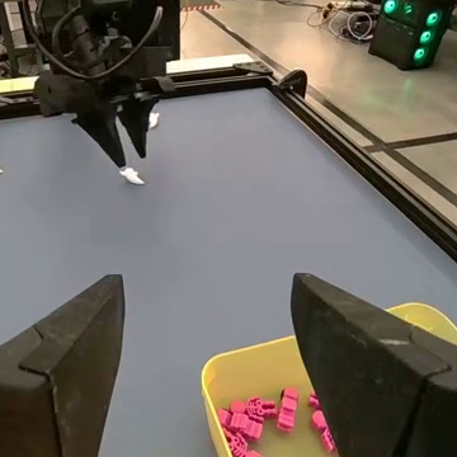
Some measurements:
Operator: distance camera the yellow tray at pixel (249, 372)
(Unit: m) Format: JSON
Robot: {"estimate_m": 0.291}
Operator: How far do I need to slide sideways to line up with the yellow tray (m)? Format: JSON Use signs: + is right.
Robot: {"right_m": 0.045}
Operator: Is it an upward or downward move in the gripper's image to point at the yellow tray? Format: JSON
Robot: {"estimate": "down"}
